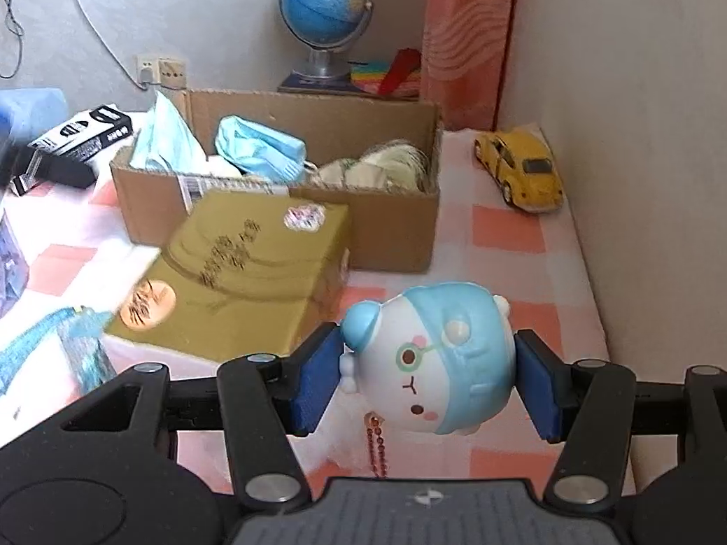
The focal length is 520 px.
If you extend the line from the teal tassel through the yellow toy car beyond the yellow toy car, does it keep heading right or left horizontally? Answer: Right
After a horizontal flip of the picture, would the teal tassel sit further to the left or right than the gold tissue pack? Answer: Right
If a pan meant to centre the yellow toy car went the right way but far too far, which edge of the view would the yellow toy car drift toward, right or left? Answer: Left
Would the gold tissue pack get closer to the centre if the camera's view shifted left? Answer: Yes
